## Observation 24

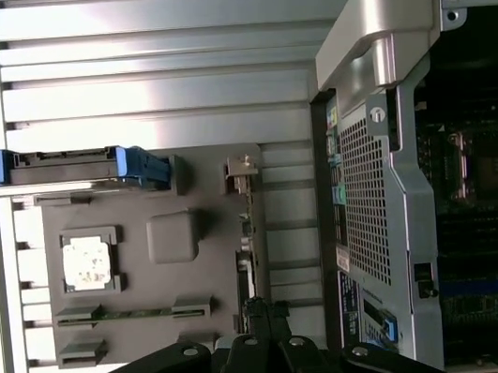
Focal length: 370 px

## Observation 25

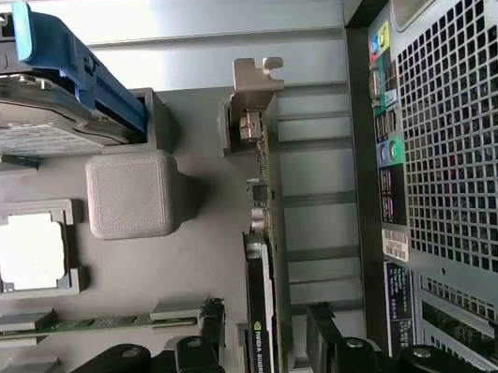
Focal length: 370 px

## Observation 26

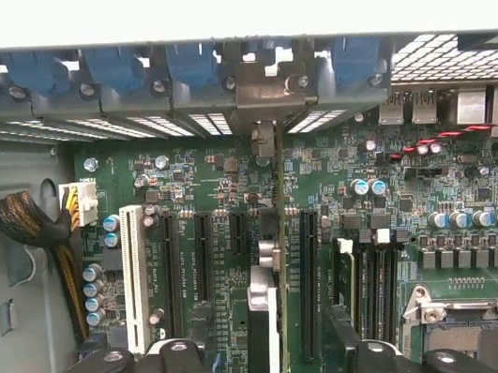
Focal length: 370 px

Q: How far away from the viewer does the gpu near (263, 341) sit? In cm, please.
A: about 15.0 cm
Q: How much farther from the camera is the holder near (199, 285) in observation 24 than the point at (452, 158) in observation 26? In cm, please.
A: 14.3 cm
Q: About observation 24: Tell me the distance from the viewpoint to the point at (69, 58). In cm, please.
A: about 36.7 cm
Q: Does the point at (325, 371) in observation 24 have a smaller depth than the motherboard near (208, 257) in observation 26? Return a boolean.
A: true
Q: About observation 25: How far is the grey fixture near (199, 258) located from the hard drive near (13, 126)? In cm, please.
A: about 14.5 cm
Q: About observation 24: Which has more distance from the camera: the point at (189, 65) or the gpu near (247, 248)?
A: the point at (189, 65)
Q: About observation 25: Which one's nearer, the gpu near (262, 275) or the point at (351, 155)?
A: the gpu near (262, 275)
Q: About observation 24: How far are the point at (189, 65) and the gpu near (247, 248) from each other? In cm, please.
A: about 19.2 cm
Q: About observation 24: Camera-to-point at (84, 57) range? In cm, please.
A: about 36.7 cm
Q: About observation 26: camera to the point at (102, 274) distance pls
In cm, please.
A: about 21.9 cm
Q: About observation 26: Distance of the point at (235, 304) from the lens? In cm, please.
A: about 22.0 cm
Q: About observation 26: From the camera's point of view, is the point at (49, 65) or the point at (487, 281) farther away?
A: the point at (487, 281)
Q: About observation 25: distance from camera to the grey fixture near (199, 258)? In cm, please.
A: about 25.9 cm
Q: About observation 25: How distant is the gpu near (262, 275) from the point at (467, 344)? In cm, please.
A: about 11.0 cm
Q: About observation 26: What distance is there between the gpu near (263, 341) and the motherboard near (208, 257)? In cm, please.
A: about 7.5 cm
